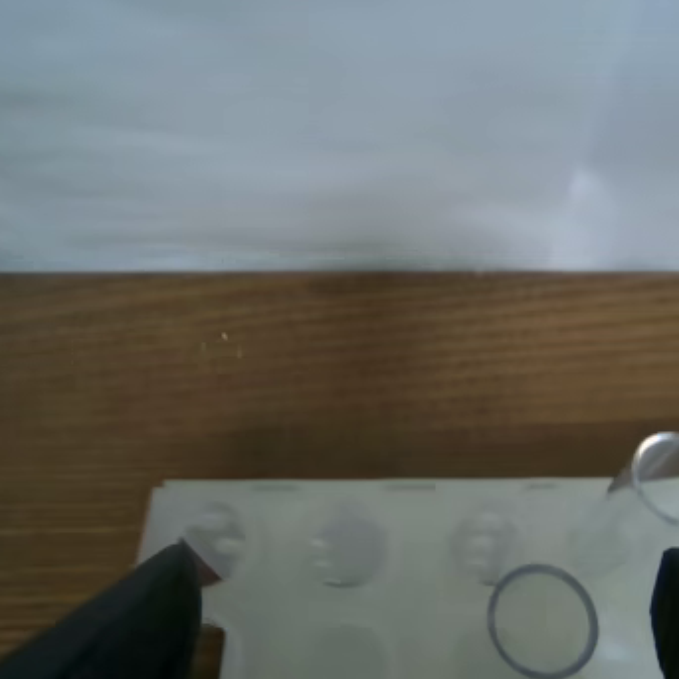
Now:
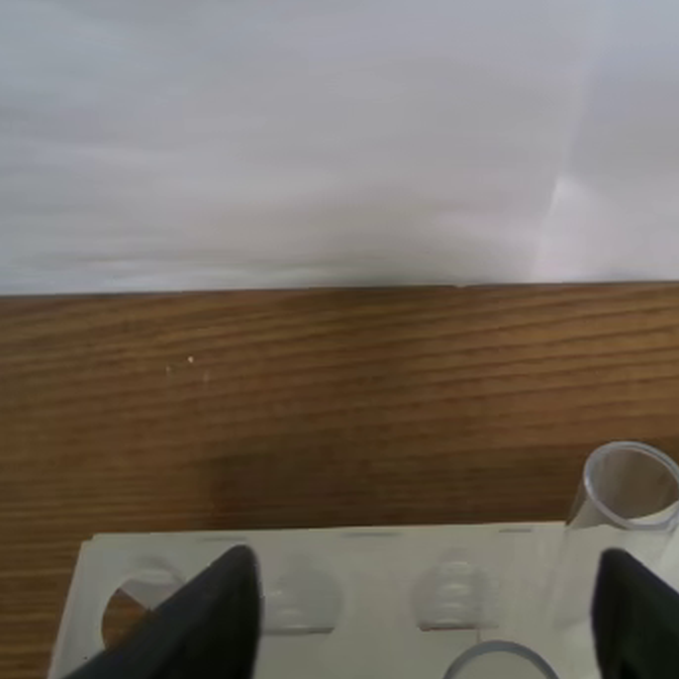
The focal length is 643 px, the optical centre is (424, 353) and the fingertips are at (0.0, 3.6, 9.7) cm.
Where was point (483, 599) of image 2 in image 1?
[511, 552]
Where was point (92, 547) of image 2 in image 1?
[162, 492]
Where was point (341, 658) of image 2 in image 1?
[386, 597]
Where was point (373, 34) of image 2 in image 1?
[404, 35]
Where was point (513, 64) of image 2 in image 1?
[534, 66]
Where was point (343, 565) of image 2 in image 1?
[385, 514]
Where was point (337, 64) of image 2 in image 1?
[370, 62]
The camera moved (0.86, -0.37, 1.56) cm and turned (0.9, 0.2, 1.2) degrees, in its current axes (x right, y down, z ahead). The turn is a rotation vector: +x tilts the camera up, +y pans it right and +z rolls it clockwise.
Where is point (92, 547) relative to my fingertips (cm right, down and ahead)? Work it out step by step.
Match in image 1: (162, 492)
Lens distortion: small
With the camera's turn undone = (162, 492) rotated by (-0.9, -0.2, -1.2) degrees = (162, 508)
Shift in x = 162 − 92 = 70 px
Pixels from centre = 162 − 424 = -262 px
Depth = (focal length × move right − pixels from centre × move ahead) ÷ shift = (643 × 0.86 − (-262) × 1.56) ÷ 70 = (552.98 − (-408.72)) ÷ 70 = 961.7 ÷ 70 = 13.7 cm
Right of the camera = (x − centre x) × depth ÷ focal length = (92 − 424) × 13.7 ÷ 643 = -7.1 cm
Down from the camera = (y − centre y) × depth ÷ focal length = (547 − 353) × 13.7 ÷ 643 = 4.1 cm
From the fingertips = (right, down, depth) − fingertips = (-7.1, 4.1, 13.7) − (0.0, 3.6, 9.7) = (-7.1, 0.5, 4.0) cm
If I closed now, would that point be between the fingertips? no
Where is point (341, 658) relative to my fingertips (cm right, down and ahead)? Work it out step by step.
Match in image 1: (386, 597)
Lens distortion: small
With the camera's turn undone = (386, 597) rotated by (-0.9, -0.2, -1.2) degrees = (389, 609)
Shift in y = 609 − 658 = -49 px
Pixels from centre = 609 − 353 = 256 px
Depth = (focal length × move down − pixels from centre × move ahead) ÷ shift = (643 × (-0.37) − 256 × 1.56) ÷ (-49) = (-237.91 − 399.36) ÷ (-49) = -637.27 ÷ (-49) = 13.0 cm
Right of the camera = (x − centre x) × depth ÷ focal length = (341 − 424) × 13.0 ÷ 643 = -1.7 cm
Down from the camera = (y − centre y) × depth ÷ focal length = (658 − 353) × 13.0 ÷ 643 = 6.2 cm
From the fingertips = (right, down, depth) − fingertips = (-1.7, 6.2, 13.0) − (0.0, 3.6, 9.7) = (-1.7, 2.6, 3.3) cm
If I closed now, would that point be between the fingertips? no
